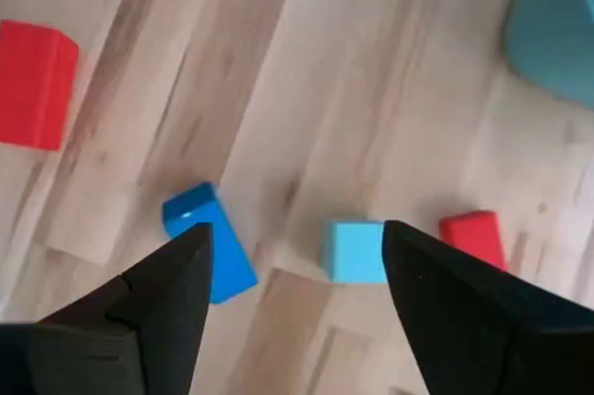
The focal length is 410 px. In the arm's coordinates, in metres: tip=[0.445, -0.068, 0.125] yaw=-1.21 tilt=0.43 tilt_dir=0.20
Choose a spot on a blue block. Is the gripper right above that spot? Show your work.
Blue block: at (227, 255)
Spot straight below the gripper: (265, 213)
Gap right in the picture ≈ -0.021 m
Gap up in the picture ≈ -0.023 m
Picture right, in the arm's axes = (cos(yaw), sin(yaw)) = (cos(-1.21), sin(-1.21)) = (0.353, -0.936)
Picture up, in the arm's axes = (-sin(yaw), cos(yaw)) = (0.936, 0.353)
Move = gap right × picture right + gap up × picture up = -0.021 × (0.353, -0.936) + (-0.023) × (0.936, 0.353) = (-0.029, 0.012) m
Goal = tip + move = (0.445, -0.068) + (-0.029, 0.012) = (0.416, -0.056) m
Distance to move = √((-0.029)² + 0.012²) = 0.031 m
Lined up (within 0.02 m)? 0.031 ≥ 0.02, so no
